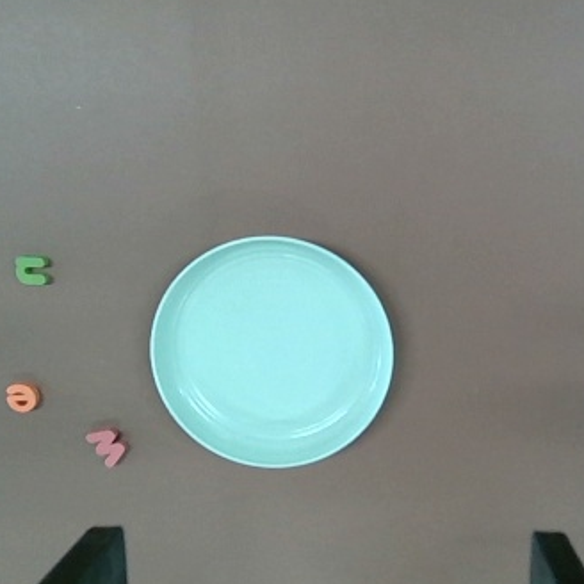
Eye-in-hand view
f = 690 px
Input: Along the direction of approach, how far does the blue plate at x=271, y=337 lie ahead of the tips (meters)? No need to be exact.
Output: 0.42 meters.
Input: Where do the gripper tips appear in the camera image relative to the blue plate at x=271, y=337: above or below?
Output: Below.
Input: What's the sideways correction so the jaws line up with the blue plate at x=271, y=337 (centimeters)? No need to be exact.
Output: Left: 8 centimeters.
